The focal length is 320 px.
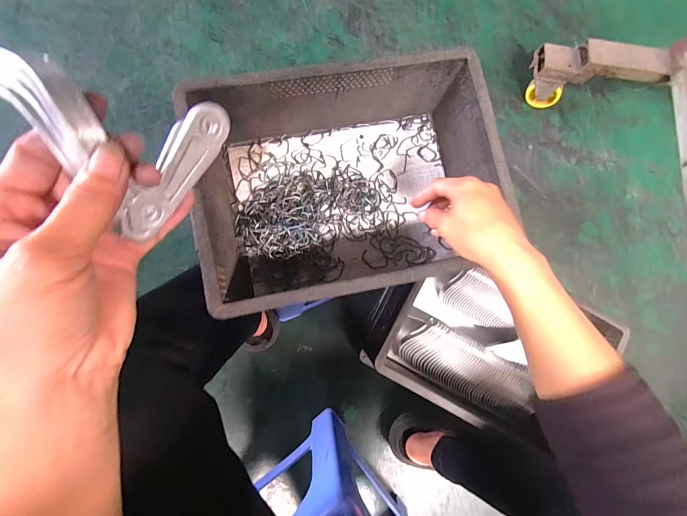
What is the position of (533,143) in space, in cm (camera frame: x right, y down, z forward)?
(47.0, -28.2, 79.7)

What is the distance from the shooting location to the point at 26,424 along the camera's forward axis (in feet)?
0.422

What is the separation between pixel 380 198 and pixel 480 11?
2.373 ft

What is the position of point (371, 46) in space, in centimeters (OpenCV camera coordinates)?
(6.7, -50.6, 77.3)

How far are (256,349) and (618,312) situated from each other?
824 millimetres

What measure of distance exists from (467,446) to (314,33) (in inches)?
36.56

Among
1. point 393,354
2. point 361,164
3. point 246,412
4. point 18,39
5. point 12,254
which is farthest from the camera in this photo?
point 18,39

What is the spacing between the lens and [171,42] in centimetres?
72.5

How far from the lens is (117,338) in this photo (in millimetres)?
155

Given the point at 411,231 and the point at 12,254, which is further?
the point at 411,231

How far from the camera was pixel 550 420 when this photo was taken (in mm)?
242

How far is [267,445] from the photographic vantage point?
24.78 inches

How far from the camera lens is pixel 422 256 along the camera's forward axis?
451mm

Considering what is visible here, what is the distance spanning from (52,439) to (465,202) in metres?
0.300

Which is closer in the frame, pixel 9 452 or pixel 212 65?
pixel 9 452

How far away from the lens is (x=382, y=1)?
78.8 centimetres

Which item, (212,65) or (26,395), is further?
(212,65)

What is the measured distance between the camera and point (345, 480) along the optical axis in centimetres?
45.6

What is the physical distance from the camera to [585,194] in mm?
786

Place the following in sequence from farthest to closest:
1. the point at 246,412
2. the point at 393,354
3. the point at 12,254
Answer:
the point at 246,412, the point at 393,354, the point at 12,254

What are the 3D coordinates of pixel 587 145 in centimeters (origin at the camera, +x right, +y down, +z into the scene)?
(61.4, -28.3, 81.3)

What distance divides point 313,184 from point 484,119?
0.734 ft

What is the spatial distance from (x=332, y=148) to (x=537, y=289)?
322mm
